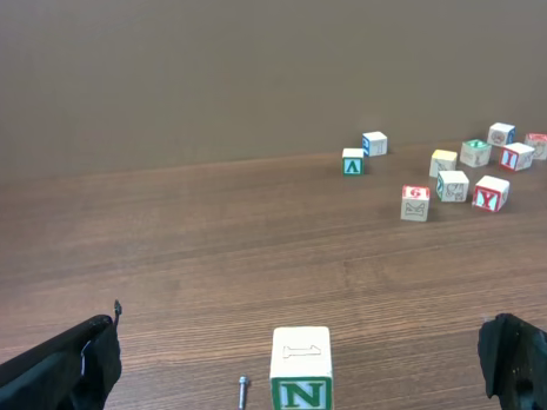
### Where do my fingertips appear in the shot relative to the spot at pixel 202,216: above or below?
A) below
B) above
A) below

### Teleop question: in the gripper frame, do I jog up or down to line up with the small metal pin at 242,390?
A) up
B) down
B) down

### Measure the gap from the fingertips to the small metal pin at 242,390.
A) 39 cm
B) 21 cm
B) 21 cm

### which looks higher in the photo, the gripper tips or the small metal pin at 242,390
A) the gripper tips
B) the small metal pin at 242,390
A) the gripper tips

